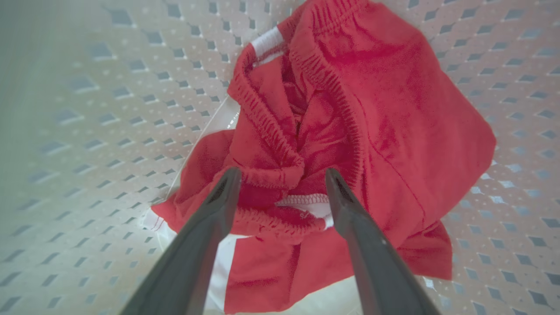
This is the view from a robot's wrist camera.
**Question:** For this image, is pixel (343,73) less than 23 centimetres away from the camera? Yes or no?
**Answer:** yes

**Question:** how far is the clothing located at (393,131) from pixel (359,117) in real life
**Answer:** roughly 2.6 centimetres

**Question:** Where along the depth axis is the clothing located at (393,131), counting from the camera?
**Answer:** roughly 13.9 centimetres

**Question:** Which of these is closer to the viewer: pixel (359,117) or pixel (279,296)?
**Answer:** pixel (359,117)

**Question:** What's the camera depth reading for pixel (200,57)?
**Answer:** roughly 13.0 centimetres

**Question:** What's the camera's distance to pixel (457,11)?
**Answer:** roughly 9.8 centimetres

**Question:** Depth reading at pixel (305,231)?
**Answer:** roughly 13.7 centimetres

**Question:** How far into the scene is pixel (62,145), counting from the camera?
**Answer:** roughly 9.1 centimetres

